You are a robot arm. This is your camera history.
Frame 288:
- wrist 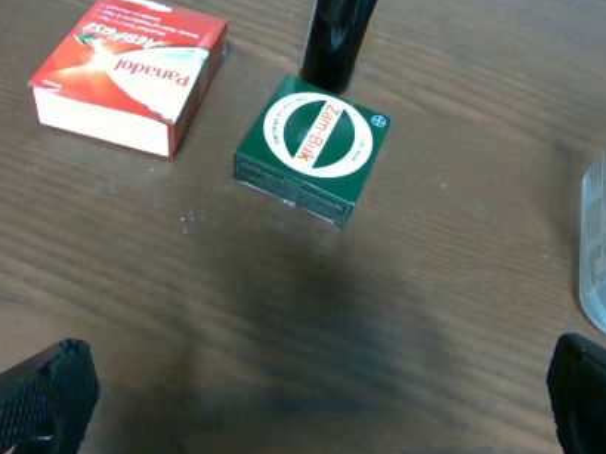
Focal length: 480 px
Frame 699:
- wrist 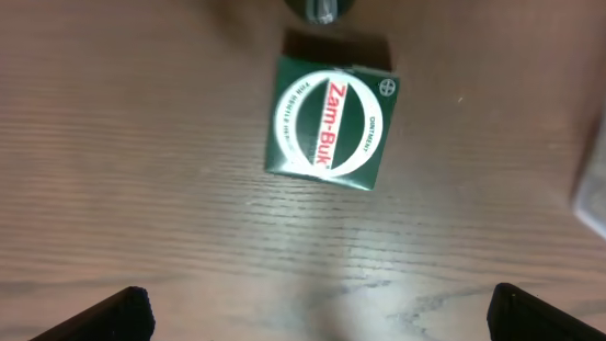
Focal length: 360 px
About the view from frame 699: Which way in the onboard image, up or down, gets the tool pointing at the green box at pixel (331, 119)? Move the hand up.
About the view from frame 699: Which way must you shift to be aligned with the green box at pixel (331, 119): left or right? It's right for the green box at pixel (331, 119).
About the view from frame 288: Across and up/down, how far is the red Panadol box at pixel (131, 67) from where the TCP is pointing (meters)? It needs 0.09 metres to the left and 0.02 metres up.
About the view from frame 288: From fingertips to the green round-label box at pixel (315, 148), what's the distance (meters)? The gap is 0.15 metres.
